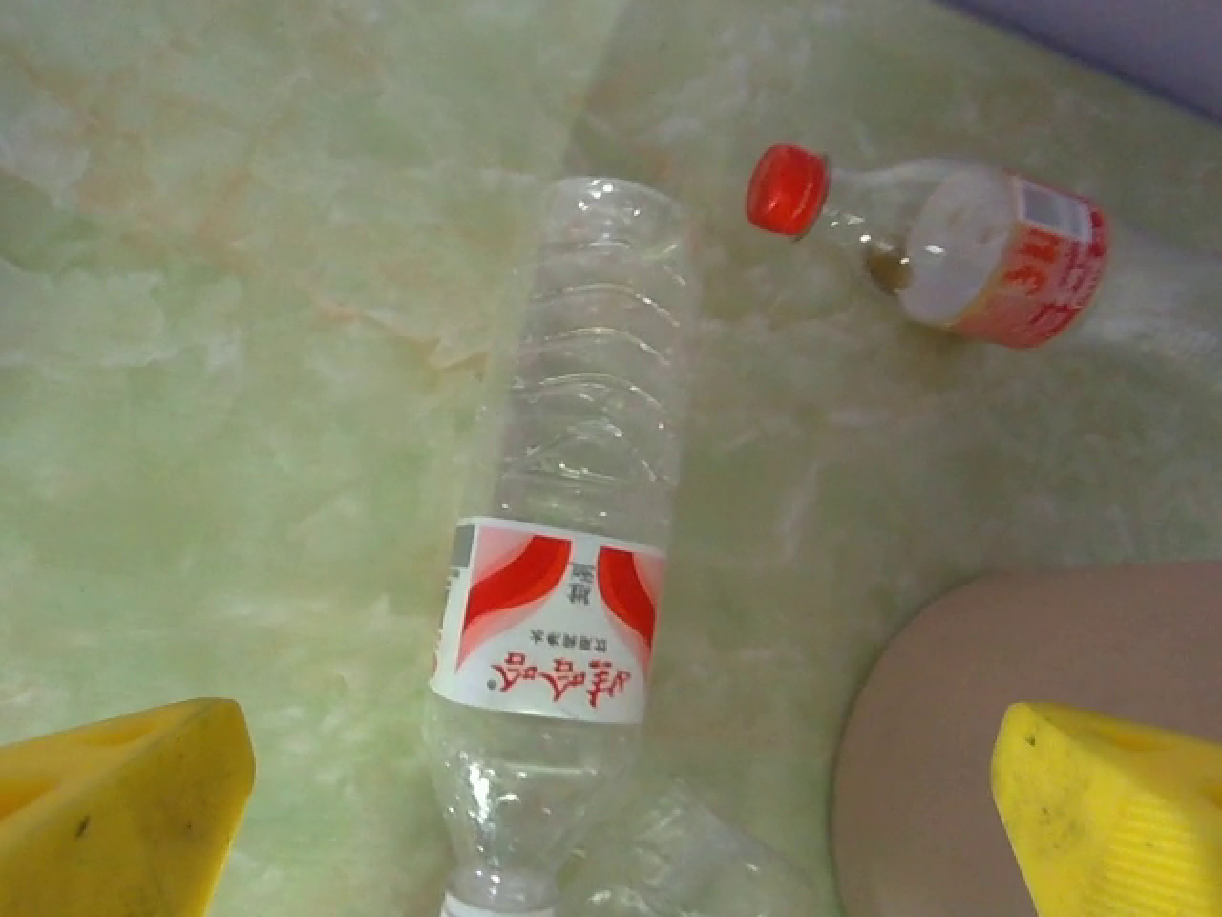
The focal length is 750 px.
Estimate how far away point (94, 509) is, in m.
0.22
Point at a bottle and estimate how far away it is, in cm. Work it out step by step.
Location: (541, 669)
Edge pixels: (454, 535), (664, 569)
Size in pixels = √((664 - 454)² + (569 - 535)²) = 213 px
Actual size ≈ 6.0 cm
Depth = focal length × actual size / size in pixels = 750 × 6.0 / 213 = 21.1 cm
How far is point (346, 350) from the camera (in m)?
0.25
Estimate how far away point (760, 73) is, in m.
0.31
